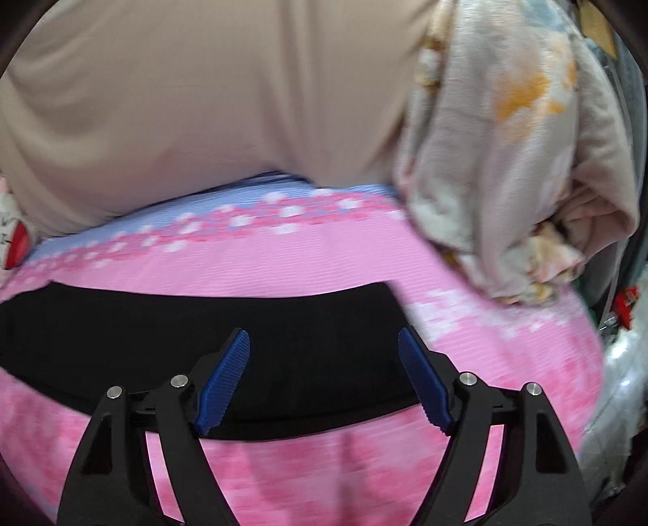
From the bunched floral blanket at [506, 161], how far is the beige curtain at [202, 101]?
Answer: Around 471 millimetres.
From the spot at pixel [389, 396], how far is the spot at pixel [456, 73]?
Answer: Around 391 millimetres.
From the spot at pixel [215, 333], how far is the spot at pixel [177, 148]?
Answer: Around 360 millimetres.
